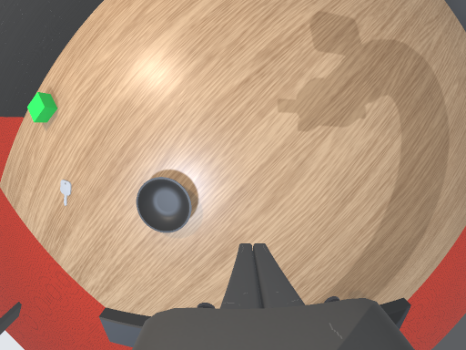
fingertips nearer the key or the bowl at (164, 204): the bowl
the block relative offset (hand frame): left 34.0 centimetres, then up 12.9 centimetres, then forward 18.4 centimetres
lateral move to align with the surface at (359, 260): right 23.2 centimetres
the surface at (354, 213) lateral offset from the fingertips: right 20.1 centimetres
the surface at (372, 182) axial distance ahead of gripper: 23.0 centimetres
